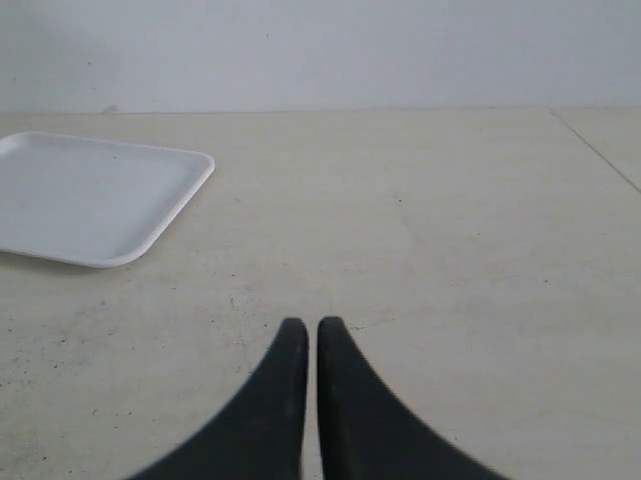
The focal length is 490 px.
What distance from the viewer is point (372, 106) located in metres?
0.66

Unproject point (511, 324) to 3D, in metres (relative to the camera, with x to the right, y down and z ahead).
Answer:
(0.133, 0.073, 0.343)

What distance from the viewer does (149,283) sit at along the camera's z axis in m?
0.38

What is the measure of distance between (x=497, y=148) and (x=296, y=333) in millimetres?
523

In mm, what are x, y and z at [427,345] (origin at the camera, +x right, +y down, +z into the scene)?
(72, 84, 328)

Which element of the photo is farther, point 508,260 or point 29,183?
point 29,183

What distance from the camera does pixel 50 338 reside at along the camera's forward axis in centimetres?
33.4

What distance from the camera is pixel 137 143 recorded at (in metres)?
0.59

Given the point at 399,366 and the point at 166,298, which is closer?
the point at 399,366

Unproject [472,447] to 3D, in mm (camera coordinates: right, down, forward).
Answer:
(83, 123, 268)

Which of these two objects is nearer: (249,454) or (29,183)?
(249,454)

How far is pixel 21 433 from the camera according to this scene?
0.28m

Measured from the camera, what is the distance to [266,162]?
547 mm

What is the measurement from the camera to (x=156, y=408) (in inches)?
11.38

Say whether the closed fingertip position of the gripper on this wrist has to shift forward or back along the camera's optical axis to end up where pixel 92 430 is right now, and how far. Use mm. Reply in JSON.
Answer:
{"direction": "forward", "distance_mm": 158}

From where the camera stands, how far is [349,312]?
352mm

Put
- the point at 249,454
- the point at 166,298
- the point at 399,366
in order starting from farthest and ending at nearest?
the point at 166,298
the point at 399,366
the point at 249,454

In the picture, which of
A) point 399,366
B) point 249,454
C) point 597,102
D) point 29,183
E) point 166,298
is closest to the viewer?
point 249,454

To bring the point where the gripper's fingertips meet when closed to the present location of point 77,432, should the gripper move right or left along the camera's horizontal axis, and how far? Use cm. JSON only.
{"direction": "left", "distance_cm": 13.3}

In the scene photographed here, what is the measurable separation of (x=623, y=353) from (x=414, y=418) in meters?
0.31

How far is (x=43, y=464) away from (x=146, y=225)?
22.4cm

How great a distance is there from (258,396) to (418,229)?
1.218ft

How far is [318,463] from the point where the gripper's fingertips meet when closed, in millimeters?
173

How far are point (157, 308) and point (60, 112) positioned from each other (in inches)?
17.04

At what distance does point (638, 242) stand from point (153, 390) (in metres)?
0.40

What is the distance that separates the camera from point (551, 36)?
1.978ft

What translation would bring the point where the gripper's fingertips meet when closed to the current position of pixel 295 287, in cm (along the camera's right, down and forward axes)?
(-1.7, 2.0, 25.4)
